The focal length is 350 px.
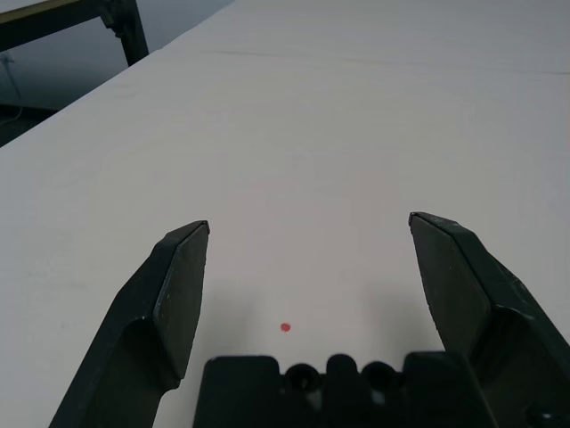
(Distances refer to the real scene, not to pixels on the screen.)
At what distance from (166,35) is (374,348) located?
1601mm

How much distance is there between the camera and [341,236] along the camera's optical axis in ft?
0.67

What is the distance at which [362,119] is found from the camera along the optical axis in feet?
1.03

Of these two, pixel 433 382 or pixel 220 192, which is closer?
pixel 433 382

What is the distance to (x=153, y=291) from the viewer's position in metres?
0.08

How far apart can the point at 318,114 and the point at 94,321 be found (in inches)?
9.58

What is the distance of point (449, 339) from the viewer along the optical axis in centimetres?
9.6

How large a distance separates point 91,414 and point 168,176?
0.20 m

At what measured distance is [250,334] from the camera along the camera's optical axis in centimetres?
15.7

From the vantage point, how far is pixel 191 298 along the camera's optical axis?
0.10m

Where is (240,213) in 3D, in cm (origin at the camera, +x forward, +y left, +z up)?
(21.8, 2.8, 0.3)

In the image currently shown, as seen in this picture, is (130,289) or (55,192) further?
(55,192)

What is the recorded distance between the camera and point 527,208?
225mm

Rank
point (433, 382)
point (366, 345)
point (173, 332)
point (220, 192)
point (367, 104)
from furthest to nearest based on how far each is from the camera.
point (367, 104)
point (220, 192)
point (366, 345)
point (173, 332)
point (433, 382)

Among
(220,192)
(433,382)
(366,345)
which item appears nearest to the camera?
(433,382)

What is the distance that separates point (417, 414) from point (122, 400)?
0.06 meters

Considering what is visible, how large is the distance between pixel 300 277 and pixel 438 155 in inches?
6.33

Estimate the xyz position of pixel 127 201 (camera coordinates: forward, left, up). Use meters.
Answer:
(0.227, 0.102, 0.011)

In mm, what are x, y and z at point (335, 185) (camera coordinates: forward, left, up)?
(241, -33, 22)

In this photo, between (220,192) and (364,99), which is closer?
(220,192)

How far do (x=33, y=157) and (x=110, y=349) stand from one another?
26.3cm

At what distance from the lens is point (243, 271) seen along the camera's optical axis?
18.4cm

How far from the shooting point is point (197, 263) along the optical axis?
0.11 m
